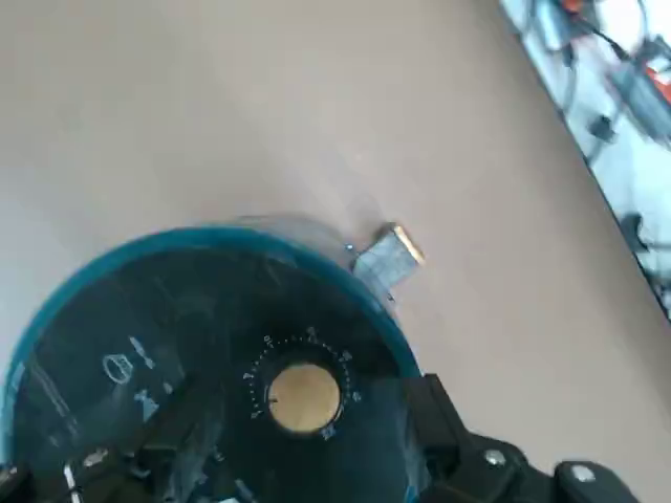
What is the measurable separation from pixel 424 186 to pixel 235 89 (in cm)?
23.1

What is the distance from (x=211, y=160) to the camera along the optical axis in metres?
0.44

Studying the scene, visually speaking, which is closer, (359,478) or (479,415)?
(359,478)

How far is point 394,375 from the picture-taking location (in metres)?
0.19

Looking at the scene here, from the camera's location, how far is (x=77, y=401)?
0.19 m

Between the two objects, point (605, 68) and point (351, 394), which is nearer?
point (351, 394)

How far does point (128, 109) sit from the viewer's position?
0.44 metres

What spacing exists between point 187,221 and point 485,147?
0.34 m

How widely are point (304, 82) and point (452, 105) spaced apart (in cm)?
16.3

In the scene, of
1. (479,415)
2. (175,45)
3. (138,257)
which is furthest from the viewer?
(479,415)

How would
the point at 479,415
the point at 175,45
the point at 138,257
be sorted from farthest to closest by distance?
the point at 479,415, the point at 175,45, the point at 138,257

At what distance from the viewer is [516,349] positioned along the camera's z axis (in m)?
0.46

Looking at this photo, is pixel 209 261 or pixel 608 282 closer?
pixel 209 261

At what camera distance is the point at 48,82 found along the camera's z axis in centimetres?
43.5

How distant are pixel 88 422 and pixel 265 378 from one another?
91 millimetres

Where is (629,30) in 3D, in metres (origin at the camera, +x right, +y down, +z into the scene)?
(0.316, -0.245, 0.438)

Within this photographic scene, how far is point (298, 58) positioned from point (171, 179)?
19.2 centimetres

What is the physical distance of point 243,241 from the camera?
0.19 metres

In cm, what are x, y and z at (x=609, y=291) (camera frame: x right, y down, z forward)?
(31.0, 4.1, 46.0)

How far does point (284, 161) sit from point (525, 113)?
0.27m

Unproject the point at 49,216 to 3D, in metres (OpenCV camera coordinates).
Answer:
(-0.320, -0.044, 0.446)

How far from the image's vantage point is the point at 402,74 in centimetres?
43.9

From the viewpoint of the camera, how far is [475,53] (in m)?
0.44
